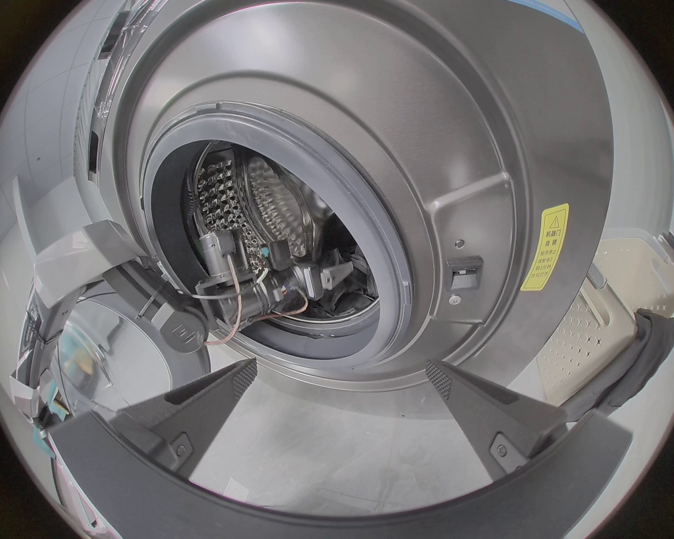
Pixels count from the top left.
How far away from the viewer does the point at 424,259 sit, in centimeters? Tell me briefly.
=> The estimated depth of the point at 424,259 from the camera is 10.1 cm.
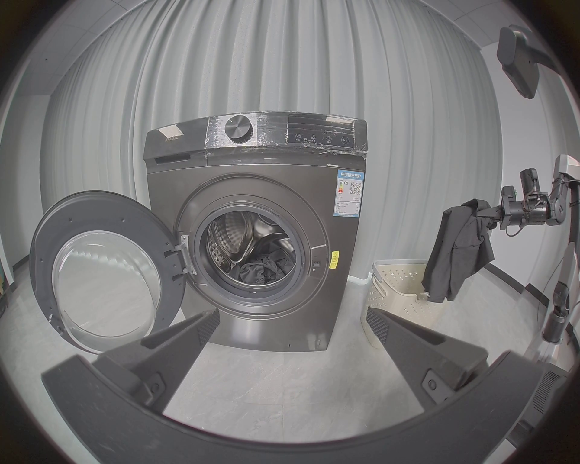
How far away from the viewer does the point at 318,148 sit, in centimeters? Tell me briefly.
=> The estimated depth of the point at 318,148 from the camera is 31.3 cm.
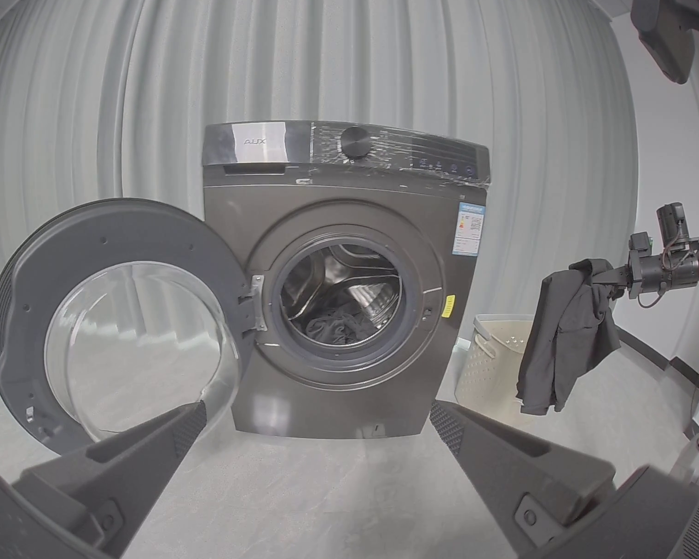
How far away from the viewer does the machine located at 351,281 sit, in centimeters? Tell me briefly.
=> The estimated depth of the machine located at 351,281 from the camera is 81.4 cm.
